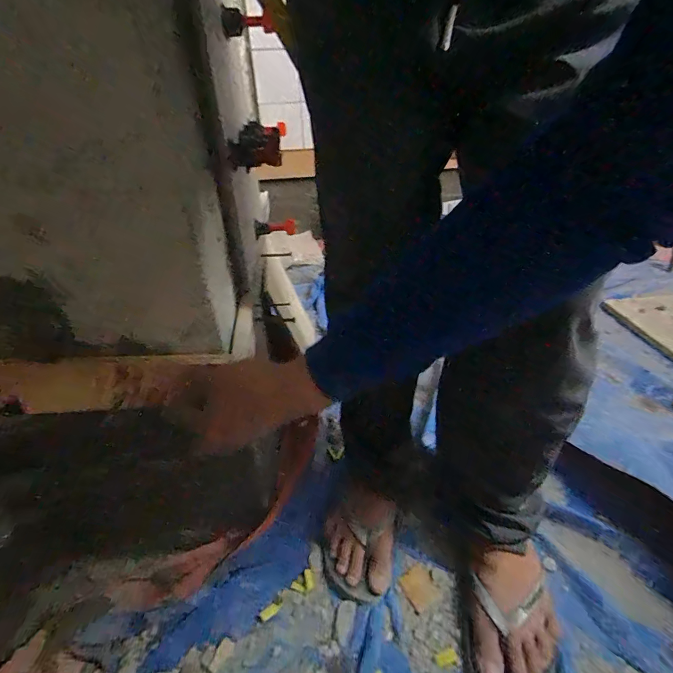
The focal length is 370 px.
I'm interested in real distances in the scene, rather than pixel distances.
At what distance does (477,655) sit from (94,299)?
588 millimetres

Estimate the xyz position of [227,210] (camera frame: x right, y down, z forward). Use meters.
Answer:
(-0.117, -0.136, 0.397)

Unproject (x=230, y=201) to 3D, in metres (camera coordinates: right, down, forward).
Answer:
(-0.115, -0.147, 0.398)

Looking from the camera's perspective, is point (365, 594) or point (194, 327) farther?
point (365, 594)

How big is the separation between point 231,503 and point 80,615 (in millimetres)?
225

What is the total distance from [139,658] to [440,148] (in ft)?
2.265

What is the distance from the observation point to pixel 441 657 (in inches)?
17.95

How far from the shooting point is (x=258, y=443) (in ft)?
1.917

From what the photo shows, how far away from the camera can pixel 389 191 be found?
16.94 inches

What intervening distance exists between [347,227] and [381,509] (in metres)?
0.416

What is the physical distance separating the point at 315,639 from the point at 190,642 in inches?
6.29

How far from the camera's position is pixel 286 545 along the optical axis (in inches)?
21.81

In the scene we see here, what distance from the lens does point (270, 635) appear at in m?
0.480

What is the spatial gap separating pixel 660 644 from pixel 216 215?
2.451 feet

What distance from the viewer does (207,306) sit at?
369 millimetres

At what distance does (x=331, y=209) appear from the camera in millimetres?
468

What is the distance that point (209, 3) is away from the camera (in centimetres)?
39.9

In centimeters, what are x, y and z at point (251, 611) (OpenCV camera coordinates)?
(-11.5, 37.3, 49.9)

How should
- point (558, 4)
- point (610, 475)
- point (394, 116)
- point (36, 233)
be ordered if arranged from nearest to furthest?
1. point (558, 4)
2. point (36, 233)
3. point (394, 116)
4. point (610, 475)

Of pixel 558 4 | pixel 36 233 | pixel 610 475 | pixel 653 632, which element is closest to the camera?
pixel 558 4

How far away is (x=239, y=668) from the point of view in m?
0.454

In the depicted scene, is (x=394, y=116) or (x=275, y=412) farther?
(x=275, y=412)
